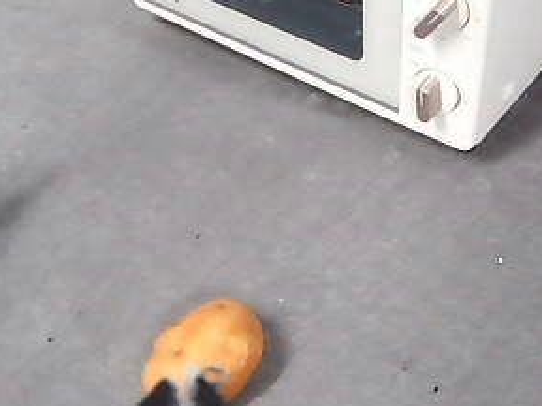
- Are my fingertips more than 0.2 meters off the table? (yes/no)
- Yes.
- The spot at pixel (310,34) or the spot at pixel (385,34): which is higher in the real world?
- The spot at pixel (385,34).
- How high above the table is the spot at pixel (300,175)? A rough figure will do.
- 0.00 meters.
